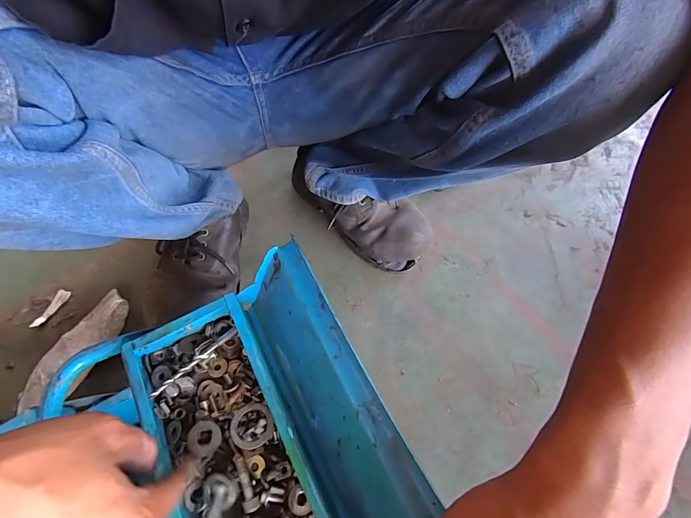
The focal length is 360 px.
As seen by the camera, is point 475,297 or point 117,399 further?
point 475,297

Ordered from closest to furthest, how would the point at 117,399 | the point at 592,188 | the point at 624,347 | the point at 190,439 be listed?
the point at 624,347 → the point at 190,439 → the point at 117,399 → the point at 592,188

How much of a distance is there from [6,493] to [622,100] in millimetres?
355

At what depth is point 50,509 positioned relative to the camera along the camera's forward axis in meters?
0.15

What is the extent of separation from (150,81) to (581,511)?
1.213ft

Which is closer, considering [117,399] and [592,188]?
[117,399]

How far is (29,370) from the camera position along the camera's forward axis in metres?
0.47

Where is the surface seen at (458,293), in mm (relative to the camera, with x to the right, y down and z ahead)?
(170, 52, 538)

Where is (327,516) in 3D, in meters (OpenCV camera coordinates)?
(-0.012, 0.171, 0.238)

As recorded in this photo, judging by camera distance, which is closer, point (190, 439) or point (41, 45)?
point (41, 45)

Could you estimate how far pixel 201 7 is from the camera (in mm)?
222

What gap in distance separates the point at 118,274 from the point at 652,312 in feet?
2.02

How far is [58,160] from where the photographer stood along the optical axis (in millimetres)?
186

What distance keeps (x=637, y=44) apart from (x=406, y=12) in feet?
0.50

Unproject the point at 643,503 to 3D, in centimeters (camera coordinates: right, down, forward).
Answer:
(13.1, 10.7, 15.7)

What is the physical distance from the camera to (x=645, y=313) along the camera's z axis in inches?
6.70

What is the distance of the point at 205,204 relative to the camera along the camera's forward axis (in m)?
0.38

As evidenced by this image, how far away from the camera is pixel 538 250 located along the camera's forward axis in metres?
0.59

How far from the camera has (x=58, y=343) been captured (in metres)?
0.47

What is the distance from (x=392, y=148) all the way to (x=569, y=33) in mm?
165

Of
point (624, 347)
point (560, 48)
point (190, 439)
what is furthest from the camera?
point (190, 439)

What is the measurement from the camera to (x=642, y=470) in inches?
6.23

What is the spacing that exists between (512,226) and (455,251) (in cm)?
12.1
